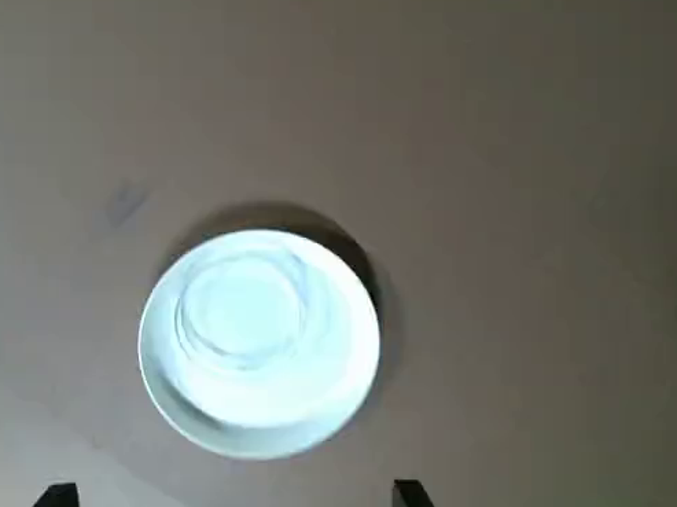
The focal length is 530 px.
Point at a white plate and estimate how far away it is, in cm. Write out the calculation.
Pixel: (260, 333)
Endpoints: (139, 344), (379, 344)
Size in the image = 379 − 139 = 240 px
True size ≈ 19.2 cm
Depth = focal length × true size ÷ size in the image = 530 × 19.2 ÷ 240 = 42.4 cm
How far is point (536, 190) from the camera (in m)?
0.412
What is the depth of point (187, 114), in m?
0.382
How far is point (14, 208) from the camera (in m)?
0.393
